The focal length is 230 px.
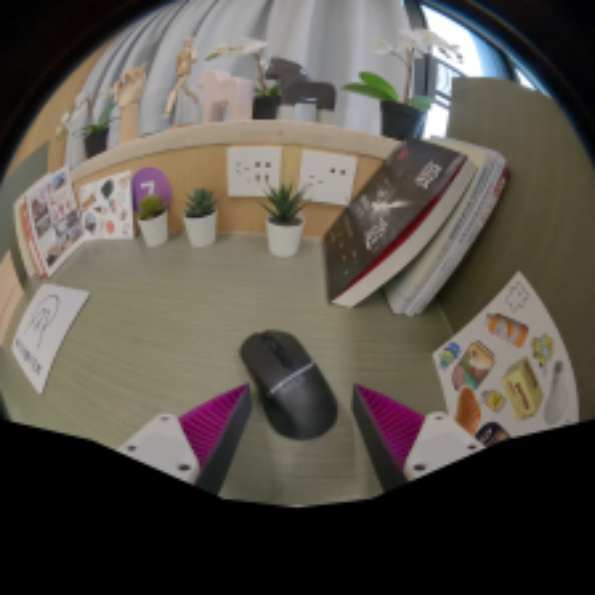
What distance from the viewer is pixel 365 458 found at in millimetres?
154

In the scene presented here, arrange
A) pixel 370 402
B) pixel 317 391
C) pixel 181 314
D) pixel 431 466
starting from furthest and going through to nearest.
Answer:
pixel 181 314
pixel 317 391
pixel 370 402
pixel 431 466

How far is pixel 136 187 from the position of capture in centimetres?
33.4

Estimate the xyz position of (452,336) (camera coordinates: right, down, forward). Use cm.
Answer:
(21.2, 5.4, 26.3)

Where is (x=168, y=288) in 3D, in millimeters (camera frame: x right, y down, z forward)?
(-177, -12, 284)

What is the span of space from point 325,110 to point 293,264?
0.304m

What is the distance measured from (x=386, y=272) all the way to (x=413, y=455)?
209mm

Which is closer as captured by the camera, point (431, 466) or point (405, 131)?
point (431, 466)

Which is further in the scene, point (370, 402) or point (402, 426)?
point (370, 402)

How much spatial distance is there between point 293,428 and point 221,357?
103mm

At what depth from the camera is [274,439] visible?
6.47 inches

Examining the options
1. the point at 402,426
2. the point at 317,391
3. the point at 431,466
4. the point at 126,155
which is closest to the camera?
the point at 431,466

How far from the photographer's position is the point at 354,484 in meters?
0.136

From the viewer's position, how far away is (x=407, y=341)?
0.833ft

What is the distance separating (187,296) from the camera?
10.89 inches

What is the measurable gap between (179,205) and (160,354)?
29.0cm

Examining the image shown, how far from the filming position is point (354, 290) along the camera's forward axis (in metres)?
0.268

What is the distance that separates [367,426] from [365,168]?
1.157 feet

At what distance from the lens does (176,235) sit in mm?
393

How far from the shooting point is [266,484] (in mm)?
133

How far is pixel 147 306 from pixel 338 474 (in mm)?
285

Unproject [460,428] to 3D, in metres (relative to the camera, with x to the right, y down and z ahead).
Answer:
(0.076, 0.062, 0.073)

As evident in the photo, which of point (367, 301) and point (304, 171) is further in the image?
point (304, 171)
